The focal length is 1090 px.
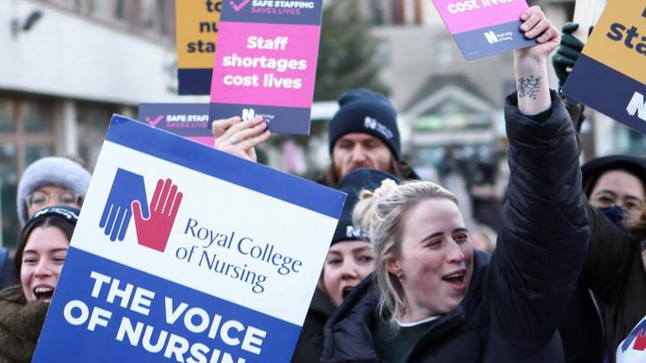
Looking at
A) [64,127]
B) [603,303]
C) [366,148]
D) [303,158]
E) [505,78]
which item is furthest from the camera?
[505,78]

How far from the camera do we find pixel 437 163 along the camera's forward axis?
48.9 m

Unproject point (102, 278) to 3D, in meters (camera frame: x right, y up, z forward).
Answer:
(-0.63, -0.28, 3.12)

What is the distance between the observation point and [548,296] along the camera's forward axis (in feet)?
10.00

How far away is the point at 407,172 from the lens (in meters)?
5.58

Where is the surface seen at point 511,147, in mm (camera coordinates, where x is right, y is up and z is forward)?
(530, 96, 3077)

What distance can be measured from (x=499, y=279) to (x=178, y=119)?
10.1 feet

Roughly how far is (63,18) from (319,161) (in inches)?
858

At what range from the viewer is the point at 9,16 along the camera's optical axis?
16.5 m

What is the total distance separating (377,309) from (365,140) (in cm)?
206

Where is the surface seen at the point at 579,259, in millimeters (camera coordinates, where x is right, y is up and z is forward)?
(721, -220, 3089)

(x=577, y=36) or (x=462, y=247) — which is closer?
(x=462, y=247)

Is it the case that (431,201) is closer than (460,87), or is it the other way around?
(431,201)

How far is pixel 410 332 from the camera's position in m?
3.32

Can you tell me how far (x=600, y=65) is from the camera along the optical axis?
10.4 ft

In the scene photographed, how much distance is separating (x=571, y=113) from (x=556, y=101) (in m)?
0.69

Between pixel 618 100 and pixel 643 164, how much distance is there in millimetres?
1776

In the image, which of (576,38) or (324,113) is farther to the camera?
(324,113)

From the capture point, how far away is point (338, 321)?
11.3 feet

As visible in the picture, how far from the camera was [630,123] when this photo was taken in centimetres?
310

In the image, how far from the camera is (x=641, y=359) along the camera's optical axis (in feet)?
9.80

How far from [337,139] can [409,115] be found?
2712 inches

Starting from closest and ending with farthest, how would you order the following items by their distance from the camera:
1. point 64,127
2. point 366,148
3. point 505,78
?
1. point 366,148
2. point 64,127
3. point 505,78
